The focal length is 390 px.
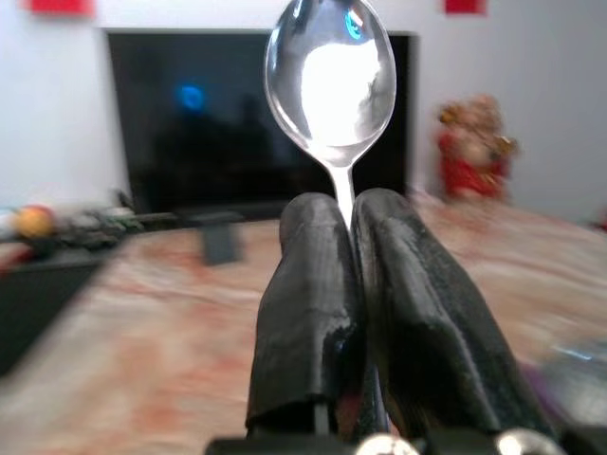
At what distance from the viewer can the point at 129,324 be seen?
46.2 cm

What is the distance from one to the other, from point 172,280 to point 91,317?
4.99 inches

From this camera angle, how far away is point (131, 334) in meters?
0.44

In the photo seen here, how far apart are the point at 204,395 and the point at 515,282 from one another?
43.1cm

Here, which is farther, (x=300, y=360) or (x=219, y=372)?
(x=219, y=372)

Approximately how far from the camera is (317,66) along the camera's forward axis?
112 millimetres

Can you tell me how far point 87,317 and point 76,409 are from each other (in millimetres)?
183

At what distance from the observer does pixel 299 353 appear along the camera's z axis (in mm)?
65

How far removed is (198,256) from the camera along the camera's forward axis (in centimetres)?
69.6

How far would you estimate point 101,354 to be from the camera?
0.41m

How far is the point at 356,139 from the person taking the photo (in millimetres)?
115

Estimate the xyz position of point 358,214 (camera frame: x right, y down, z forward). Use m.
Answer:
(0.012, -0.002, 0.089)

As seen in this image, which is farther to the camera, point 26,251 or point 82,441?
point 26,251

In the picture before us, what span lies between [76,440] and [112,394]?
51 millimetres

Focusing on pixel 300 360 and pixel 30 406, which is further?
pixel 30 406

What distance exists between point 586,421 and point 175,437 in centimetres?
29.2

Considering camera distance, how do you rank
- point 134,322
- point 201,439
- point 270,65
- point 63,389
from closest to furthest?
point 270,65
point 201,439
point 63,389
point 134,322

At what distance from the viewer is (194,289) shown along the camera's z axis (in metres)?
0.55

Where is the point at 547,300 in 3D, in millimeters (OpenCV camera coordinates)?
(302, 96, 477)

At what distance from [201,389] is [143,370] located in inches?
2.91

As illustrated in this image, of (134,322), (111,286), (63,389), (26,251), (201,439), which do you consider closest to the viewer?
(201,439)

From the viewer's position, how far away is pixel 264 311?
73mm

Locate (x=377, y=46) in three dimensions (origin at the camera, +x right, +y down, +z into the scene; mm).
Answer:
(21, -53, 114)
